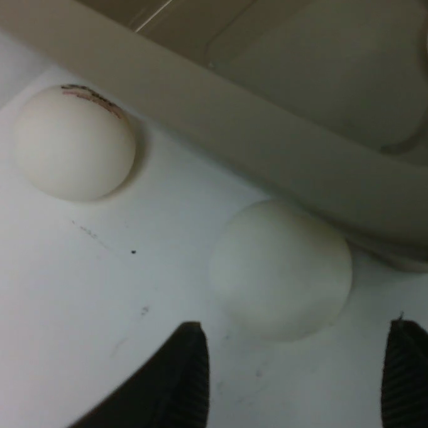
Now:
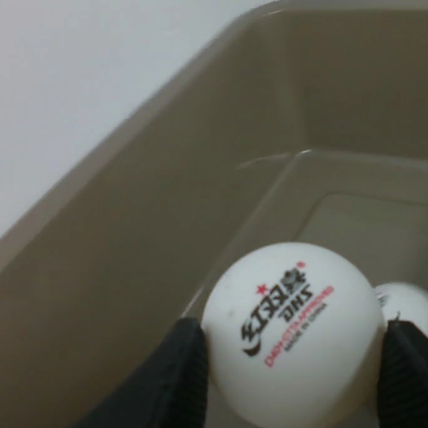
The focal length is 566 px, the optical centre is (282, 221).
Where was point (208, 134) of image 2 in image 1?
out of view
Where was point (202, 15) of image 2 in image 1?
out of view
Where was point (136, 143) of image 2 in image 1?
out of view
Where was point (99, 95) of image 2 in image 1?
out of view
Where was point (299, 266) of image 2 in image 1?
moved
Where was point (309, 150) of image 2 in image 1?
out of view
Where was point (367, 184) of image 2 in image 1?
out of view
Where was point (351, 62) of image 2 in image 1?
out of view
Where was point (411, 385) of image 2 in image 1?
on the gripper
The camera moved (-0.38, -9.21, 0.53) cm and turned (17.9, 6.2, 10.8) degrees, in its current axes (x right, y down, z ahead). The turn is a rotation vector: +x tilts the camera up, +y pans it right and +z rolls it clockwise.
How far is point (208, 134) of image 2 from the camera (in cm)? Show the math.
In image 1: out of view, so can't triangulate
Depth by eye ≈ 30.0 cm
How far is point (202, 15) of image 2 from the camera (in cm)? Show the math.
In image 1: out of view, so can't triangulate
Depth by eye ≈ 31.2 cm
